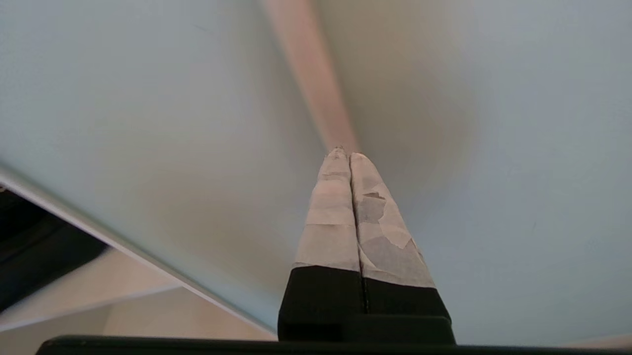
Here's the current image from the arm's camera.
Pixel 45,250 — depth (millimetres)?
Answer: Relative to the camera, pixel 45,250 sits at a depth of 492 millimetres.
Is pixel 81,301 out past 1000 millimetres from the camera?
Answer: nope
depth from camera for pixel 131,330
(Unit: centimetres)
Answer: Along the camera's viewing axis, pixel 131,330 is 95.8 centimetres out.
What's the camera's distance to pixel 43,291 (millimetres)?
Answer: The z-distance from the camera to pixel 43,291 is 525 millimetres.
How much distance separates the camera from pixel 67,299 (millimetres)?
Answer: The range from the camera to pixel 67,299 is 502 millimetres.
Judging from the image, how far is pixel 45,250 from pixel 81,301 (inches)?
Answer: A string stretched from pixel 45,250 to pixel 81,301 would measure 3.9 inches.
